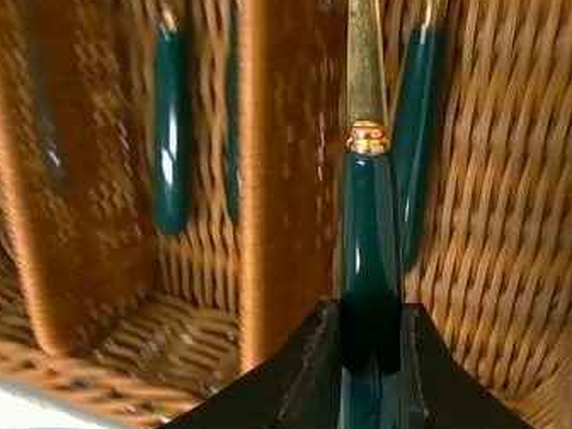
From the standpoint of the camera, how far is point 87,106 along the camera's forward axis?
0.795 feet

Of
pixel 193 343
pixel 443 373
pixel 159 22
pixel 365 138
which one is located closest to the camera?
pixel 443 373

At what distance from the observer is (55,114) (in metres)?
0.23

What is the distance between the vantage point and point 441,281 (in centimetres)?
22.4

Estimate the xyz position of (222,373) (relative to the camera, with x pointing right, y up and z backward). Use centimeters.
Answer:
(-2.3, -5.9, -25.1)

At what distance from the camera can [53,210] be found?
0.787 feet

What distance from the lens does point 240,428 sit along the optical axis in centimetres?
7.9

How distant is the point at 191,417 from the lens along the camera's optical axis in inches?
3.33

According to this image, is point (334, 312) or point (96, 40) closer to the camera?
point (334, 312)

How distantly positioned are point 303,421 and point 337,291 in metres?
0.16

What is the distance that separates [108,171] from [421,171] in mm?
119

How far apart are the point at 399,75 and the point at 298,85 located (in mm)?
35

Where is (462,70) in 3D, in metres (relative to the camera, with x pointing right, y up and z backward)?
(0.052, 0.043, -0.193)

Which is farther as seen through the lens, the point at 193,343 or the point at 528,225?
the point at 193,343

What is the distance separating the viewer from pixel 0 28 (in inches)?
8.17

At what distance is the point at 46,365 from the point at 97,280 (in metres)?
0.04

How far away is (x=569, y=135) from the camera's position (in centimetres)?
18.6

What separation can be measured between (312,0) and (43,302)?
141mm

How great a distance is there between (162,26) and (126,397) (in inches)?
5.15

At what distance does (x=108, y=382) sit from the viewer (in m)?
0.25

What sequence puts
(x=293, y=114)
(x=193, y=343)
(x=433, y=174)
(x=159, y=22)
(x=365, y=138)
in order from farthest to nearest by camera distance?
(x=193, y=343) → (x=159, y=22) → (x=433, y=174) → (x=293, y=114) → (x=365, y=138)

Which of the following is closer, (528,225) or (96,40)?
(528,225)

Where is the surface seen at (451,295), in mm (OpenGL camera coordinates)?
(58, -28, -227)
